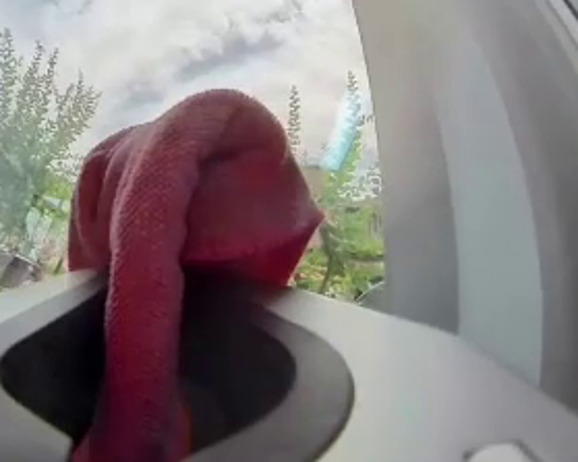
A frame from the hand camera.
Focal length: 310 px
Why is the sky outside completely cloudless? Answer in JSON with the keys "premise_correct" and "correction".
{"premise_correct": false, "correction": "The sky is not cloudless; it is full of grey and white clouds."}

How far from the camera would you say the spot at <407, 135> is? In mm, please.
764

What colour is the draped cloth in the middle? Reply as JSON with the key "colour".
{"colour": "dark red"}

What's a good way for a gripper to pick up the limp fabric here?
Pinch a fold and lift gently

